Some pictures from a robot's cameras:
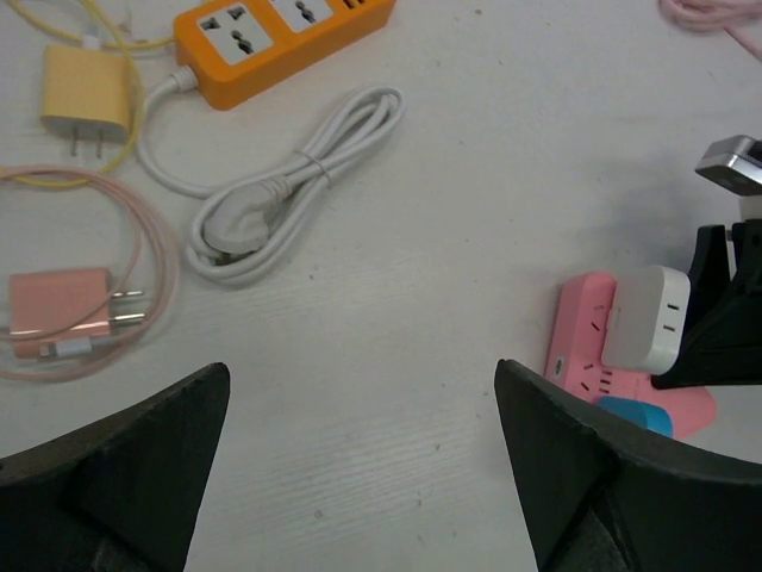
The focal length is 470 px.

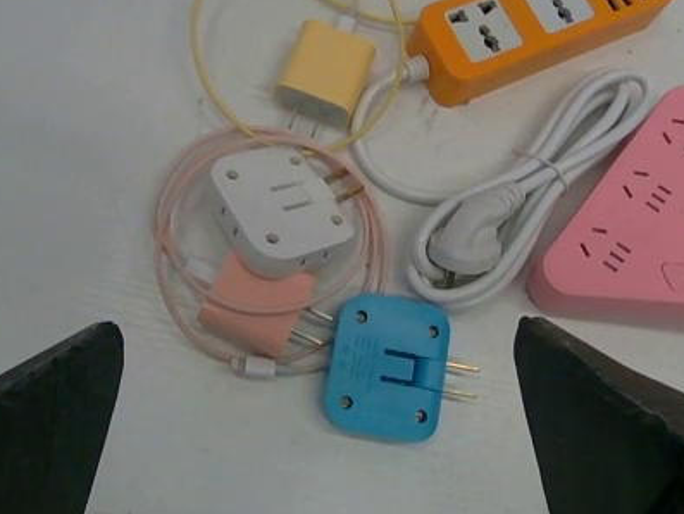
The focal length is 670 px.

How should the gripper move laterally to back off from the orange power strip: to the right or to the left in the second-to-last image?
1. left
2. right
2.
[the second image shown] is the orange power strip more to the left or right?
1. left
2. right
2.
